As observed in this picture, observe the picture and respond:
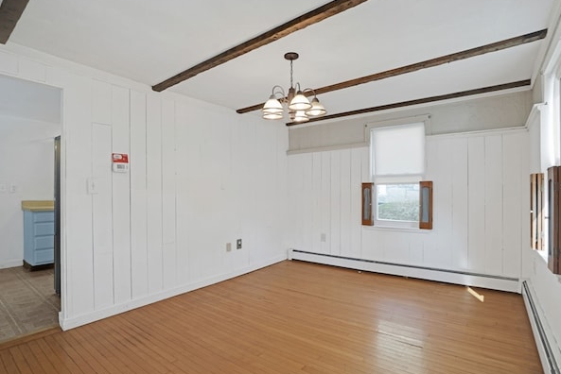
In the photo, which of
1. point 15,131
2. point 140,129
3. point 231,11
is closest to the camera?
point 231,11

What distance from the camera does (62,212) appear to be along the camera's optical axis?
2.97 meters

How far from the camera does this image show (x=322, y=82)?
142 inches

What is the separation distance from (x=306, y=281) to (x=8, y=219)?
5.29m

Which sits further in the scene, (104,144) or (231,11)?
(104,144)

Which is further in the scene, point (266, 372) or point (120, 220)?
point (120, 220)

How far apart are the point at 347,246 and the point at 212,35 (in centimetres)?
390

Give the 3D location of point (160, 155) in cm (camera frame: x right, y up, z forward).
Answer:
(-153, 40, 378)

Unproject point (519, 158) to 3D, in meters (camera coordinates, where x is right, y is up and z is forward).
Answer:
(3.04, 0.37, 3.65)

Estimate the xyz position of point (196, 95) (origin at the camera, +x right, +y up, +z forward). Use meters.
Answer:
(-1.16, 1.27, 4.11)

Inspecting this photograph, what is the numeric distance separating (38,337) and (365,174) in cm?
455

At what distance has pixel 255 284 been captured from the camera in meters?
4.30

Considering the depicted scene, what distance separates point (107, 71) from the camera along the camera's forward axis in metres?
3.25

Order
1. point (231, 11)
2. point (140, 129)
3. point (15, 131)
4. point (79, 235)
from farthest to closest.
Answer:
point (15, 131) > point (140, 129) > point (79, 235) > point (231, 11)

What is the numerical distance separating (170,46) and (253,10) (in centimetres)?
97

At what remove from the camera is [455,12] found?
2144 millimetres

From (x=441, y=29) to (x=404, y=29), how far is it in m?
0.31

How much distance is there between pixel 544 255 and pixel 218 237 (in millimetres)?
3813

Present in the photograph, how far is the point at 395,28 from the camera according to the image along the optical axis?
7.80ft

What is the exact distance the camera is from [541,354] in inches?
86.8

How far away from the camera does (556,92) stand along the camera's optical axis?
234cm

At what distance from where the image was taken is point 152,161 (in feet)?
12.2

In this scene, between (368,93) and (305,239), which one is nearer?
(368,93)
